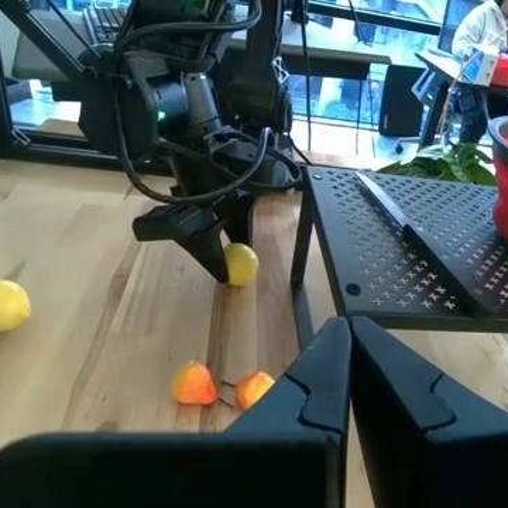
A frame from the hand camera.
Which vertical direction in the frame gets the black perforated stand at x=507, y=297 over to the orange pear-shaped fruit at x=194, y=390?
(A) up
(B) down
=> B
Which way along the image's horizontal axis does the orange pear-shaped fruit at x=194, y=390 need to go to meet the black perforated stand at x=507, y=297? Choose left or right.
(A) left
(B) right
=> B
Would a 2 cm gap between the fingers be too small for the orange pear-shaped fruit at x=194, y=390?
(A) No
(B) Yes
=> B
